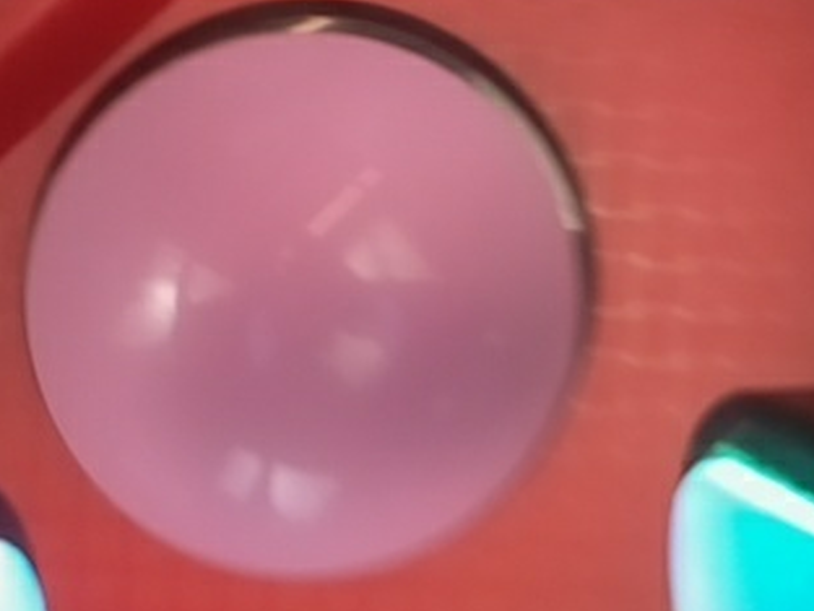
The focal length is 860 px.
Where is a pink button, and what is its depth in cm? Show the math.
Position in the image: (302, 292)
Edges: (27, 289), (589, 289)
Size in the image = 589 - 27 = 562 px
Actual size: about 6.9 cm
Distance = focal length * actual size / size in the image = 860 * 6.9 / 562 = 10.6 cm
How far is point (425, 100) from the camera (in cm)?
10.3
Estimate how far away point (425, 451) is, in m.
0.106
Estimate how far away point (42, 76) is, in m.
0.128
